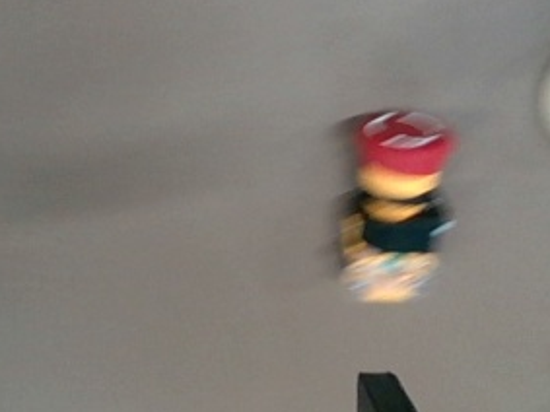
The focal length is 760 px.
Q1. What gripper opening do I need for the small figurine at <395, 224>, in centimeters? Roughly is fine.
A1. 4cm

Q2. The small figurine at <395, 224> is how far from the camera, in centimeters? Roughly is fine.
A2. 31cm

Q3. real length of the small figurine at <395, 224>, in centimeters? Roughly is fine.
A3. 8cm

